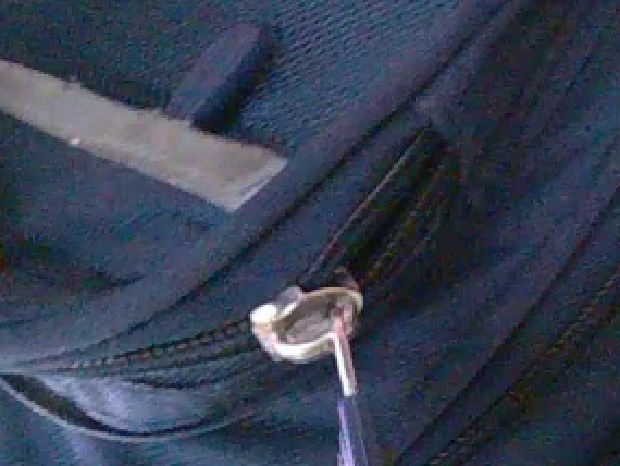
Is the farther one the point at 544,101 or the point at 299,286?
the point at 544,101

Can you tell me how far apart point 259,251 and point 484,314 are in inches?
1.47

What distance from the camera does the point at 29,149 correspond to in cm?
14.8

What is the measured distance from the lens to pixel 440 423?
0.120 meters

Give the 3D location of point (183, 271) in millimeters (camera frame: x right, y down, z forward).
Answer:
(-15, 4, 103)

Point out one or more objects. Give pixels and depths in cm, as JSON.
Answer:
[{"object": "silver zipper slider", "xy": [305, 321], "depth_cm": 10.4}]

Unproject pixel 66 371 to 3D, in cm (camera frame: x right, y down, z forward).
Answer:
(-3.0, 1.7, 10.9)

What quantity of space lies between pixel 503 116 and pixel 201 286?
0.052 meters

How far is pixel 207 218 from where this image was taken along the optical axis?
11.3 cm

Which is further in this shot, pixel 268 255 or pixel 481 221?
pixel 481 221

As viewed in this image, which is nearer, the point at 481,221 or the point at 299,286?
the point at 299,286

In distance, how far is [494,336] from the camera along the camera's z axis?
0.120 metres

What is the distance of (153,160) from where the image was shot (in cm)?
12.7

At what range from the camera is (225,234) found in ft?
0.340

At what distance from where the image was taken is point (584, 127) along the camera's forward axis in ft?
0.416

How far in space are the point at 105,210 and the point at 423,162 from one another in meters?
0.048

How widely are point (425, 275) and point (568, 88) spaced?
38mm

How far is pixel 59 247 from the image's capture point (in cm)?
13.1
